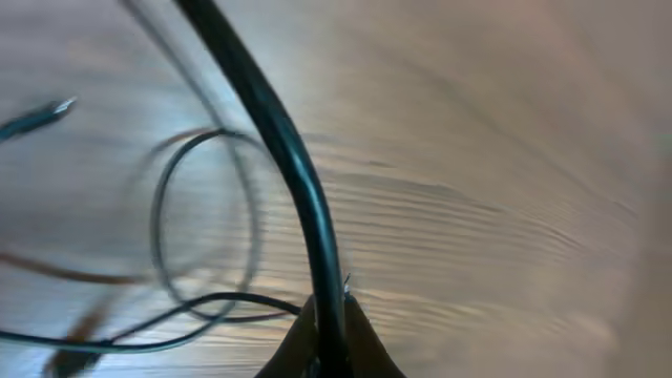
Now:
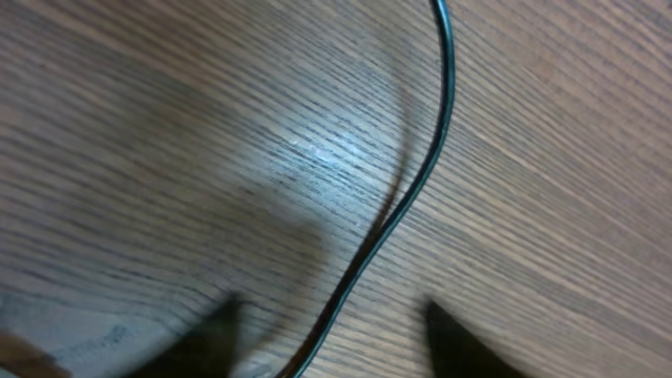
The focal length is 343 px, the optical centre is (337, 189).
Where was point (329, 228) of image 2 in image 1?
out of view
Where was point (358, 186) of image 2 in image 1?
out of view
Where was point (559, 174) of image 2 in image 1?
out of view
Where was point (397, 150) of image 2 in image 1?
out of view
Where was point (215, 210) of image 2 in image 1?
out of view
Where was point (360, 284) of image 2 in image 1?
out of view
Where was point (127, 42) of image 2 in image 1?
out of view
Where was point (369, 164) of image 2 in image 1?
out of view
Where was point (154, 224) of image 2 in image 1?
out of view
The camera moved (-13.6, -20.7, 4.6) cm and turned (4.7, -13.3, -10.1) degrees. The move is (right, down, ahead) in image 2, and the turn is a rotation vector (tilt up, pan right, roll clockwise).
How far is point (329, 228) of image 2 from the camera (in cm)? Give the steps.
In image 1: out of view, so can't triangulate
Depth by eye ≈ 14.5 cm
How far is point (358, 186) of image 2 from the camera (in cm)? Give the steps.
In image 1: out of view, so can't triangulate
Depth by eye ≈ 14.6 cm
